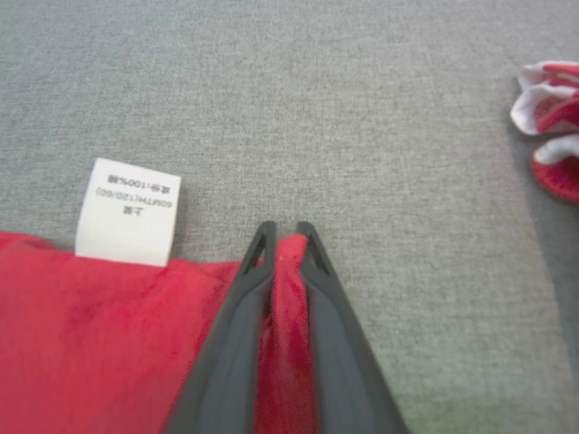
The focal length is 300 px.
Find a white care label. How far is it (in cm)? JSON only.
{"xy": [132, 193], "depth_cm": 8.9}
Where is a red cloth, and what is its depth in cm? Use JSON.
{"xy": [55, 336], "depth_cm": 8.1}
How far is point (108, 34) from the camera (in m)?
0.15
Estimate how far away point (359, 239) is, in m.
0.10
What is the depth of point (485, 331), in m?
0.09
